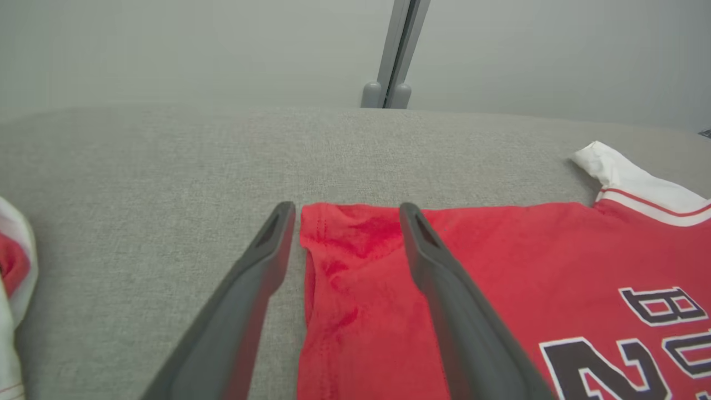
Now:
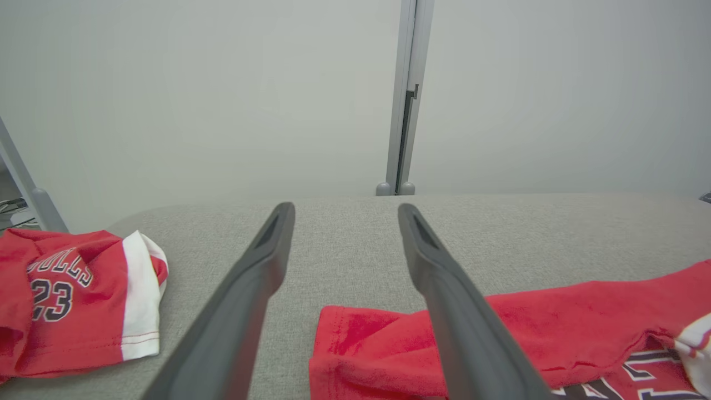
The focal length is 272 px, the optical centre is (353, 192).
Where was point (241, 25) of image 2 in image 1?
out of view
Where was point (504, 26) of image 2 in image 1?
out of view
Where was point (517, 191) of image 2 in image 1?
[526, 106]
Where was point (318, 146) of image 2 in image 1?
[287, 22]
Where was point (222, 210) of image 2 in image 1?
[140, 124]
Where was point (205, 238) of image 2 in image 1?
[109, 178]
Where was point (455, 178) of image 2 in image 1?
[461, 83]
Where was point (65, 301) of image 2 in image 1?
out of view
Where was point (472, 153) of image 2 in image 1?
[490, 53]
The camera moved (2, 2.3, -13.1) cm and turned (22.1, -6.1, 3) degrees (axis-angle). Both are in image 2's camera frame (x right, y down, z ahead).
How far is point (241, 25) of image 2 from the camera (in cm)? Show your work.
Match in image 1: out of view, so can't triangulate
Depth ≈ 56.6 cm
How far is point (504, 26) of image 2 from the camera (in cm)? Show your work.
Match in image 1: out of view, so can't triangulate
Depth ≈ 58.7 cm
